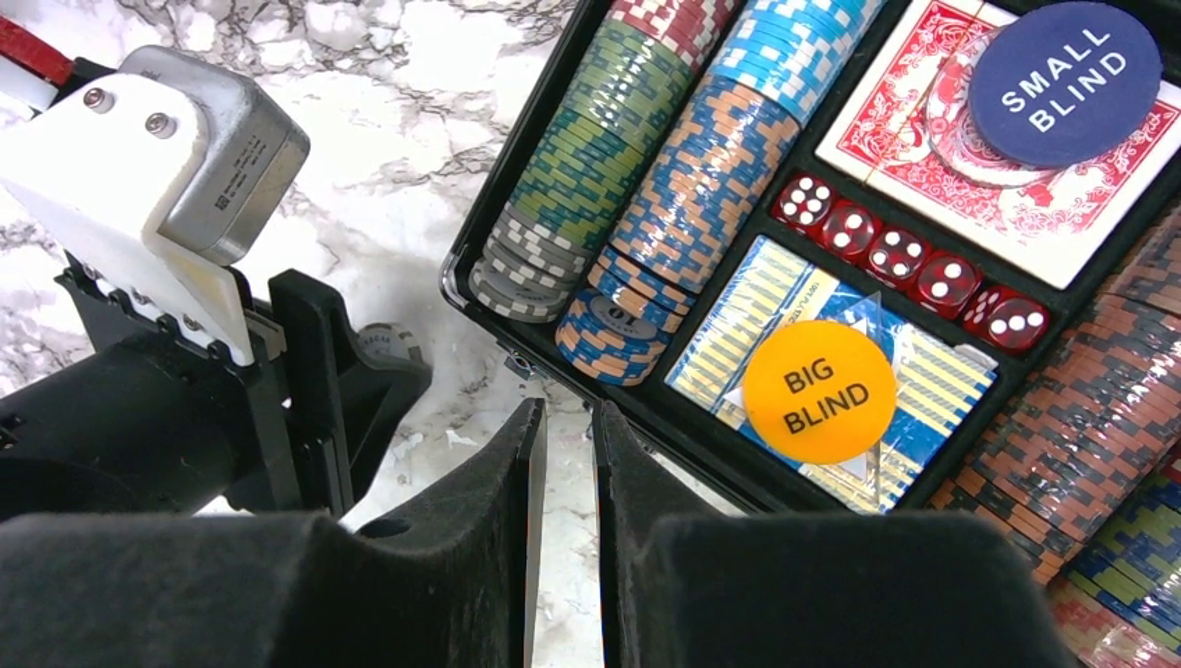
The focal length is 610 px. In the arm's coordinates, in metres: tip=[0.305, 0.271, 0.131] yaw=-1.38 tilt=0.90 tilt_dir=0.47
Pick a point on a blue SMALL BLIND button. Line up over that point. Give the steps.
Blue SMALL BLIND button: pixel (1064, 66)
Going straight down, the gripper lands at: (655, 383)
Offset right in the image ≈ 0.127 m
Offset up in the image ≈ 0.098 m
Image right, in the arm's axes = (cos(yaw), sin(yaw)) = (cos(-1.38), sin(-1.38)) = (0.190, -0.982)
Image up, in the arm's axes = (-sin(yaw), cos(yaw)) = (0.982, 0.190)
Move = offset right × image right + offset up × image up = 0.127 × (0.190, -0.982) + 0.098 × (0.982, 0.190) = (0.120, -0.106) m
New position = tip + move = (0.305, 0.271) + (0.120, -0.106) = (0.425, 0.165) m
Distance to move = √(0.120² + (-0.106)²) = 0.160 m
Lined up to begin with (within 0.02 m)? 0.160 ≥ 0.02, so no
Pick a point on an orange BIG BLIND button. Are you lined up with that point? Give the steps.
Orange BIG BLIND button: pixel (818, 391)
Going straight down, the gripper lands at: (655, 383)
Offset right in the image ≈ 0.058 m
Offset up in the image ≈ -0.001 m
Image right, in the arm's axes = (cos(yaw), sin(yaw)) = (cos(-1.38), sin(-1.38)) = (0.190, -0.982)
Image up, in the arm's axes = (-sin(yaw), cos(yaw)) = (0.982, 0.190)
Move = offset right × image right + offset up × image up = 0.058 × (0.190, -0.982) + (-0.001) × (0.982, 0.190) = (0.010, -0.057) m
New position = tip + move = (0.305, 0.271) + (0.010, -0.057) = (0.315, 0.214) m
Distance to move = √(0.010² + (-0.057)²) = 0.058 m
Lined up (within 0.02 m)? 0.058 ≥ 0.02, so no
